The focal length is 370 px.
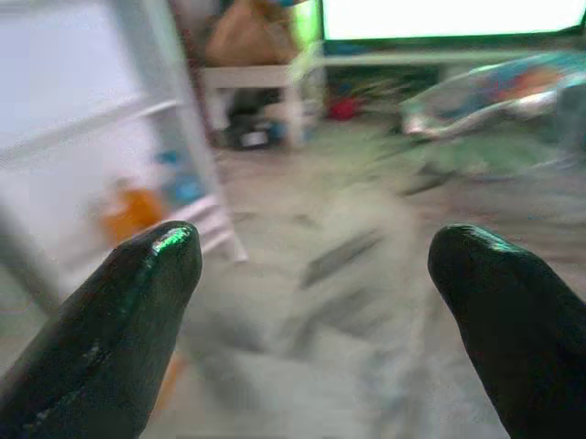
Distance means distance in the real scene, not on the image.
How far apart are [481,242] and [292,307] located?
0.979m

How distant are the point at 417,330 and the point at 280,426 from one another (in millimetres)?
402

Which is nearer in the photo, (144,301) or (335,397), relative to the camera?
(144,301)

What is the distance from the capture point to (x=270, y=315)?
1018 millimetres

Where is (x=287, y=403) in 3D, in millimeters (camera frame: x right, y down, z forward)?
(-18, 423, 843)

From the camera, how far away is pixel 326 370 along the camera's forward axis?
885 millimetres

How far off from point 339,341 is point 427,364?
21.2 cm

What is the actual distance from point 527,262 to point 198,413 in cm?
92.8

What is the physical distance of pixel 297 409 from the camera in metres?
0.835

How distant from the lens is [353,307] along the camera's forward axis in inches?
39.70

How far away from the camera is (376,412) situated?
81.6 cm

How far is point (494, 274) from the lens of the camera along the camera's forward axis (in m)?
0.075

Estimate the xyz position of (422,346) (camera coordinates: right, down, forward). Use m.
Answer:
(0.308, 0.313, 0.904)

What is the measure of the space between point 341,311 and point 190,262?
0.951 meters

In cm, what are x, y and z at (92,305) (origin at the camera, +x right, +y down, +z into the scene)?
(-3.4, 1.5, 6.3)

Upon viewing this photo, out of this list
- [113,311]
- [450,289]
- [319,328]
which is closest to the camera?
[113,311]

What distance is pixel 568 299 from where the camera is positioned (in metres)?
0.064

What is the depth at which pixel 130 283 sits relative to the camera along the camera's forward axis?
0.220ft

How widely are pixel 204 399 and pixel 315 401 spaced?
25.8 cm

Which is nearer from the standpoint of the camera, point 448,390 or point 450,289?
point 450,289

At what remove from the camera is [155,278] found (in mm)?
72

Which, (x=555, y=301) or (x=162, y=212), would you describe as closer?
(x=555, y=301)

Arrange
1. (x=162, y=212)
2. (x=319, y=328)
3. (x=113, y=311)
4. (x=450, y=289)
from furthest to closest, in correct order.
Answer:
(x=319, y=328) > (x=162, y=212) > (x=450, y=289) > (x=113, y=311)
